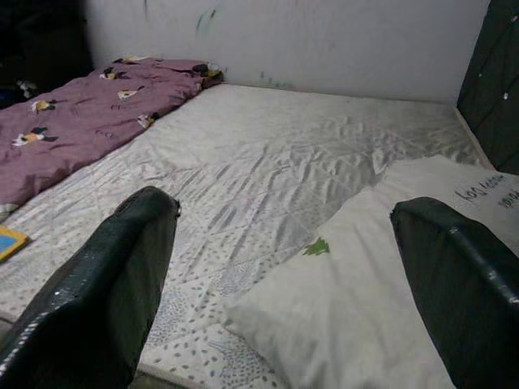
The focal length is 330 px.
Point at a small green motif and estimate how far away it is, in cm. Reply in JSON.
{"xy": [319, 247], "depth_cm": 49.2}
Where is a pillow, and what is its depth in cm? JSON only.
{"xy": [334, 320], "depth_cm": 39.1}
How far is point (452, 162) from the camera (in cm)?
67.9
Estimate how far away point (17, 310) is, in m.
0.560
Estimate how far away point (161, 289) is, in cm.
9.2
